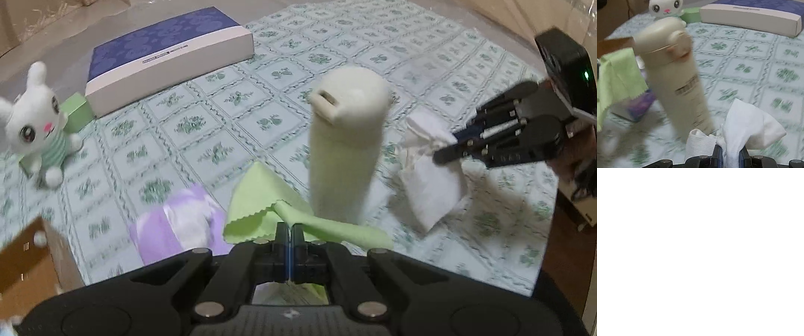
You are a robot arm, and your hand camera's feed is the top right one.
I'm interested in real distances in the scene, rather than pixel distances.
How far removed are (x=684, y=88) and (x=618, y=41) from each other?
0.466 m

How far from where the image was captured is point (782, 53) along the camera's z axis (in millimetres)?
388

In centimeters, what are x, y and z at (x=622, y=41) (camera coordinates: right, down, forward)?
(-27.1, -15.0, 54.3)

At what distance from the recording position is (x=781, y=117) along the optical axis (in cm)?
25.9

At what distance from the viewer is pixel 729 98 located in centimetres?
31.9

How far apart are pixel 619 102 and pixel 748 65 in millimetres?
278

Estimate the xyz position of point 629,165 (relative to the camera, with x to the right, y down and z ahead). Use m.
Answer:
(-0.125, 0.130, 0.251)

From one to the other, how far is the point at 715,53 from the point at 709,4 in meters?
0.289

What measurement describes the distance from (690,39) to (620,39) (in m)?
0.457

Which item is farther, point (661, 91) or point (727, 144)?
point (661, 91)

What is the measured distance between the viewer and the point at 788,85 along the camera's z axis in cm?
30.7

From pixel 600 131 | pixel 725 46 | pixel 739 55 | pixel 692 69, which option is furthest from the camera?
pixel 725 46

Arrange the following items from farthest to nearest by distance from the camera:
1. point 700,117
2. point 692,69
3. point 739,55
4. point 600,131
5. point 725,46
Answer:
1. point 725,46
2. point 739,55
3. point 600,131
4. point 700,117
5. point 692,69

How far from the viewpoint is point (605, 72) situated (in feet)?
0.720

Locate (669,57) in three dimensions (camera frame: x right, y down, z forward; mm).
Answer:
(-33, -27, 176)

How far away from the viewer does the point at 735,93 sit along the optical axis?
1.060ft

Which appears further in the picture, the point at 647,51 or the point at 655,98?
the point at 655,98

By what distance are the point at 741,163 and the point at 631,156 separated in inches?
9.19

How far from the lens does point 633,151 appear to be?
0.272m

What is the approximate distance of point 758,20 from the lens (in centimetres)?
48.7

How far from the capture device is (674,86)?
19.8 cm

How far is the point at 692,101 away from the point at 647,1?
6.177 ft

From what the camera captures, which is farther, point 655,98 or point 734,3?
point 734,3
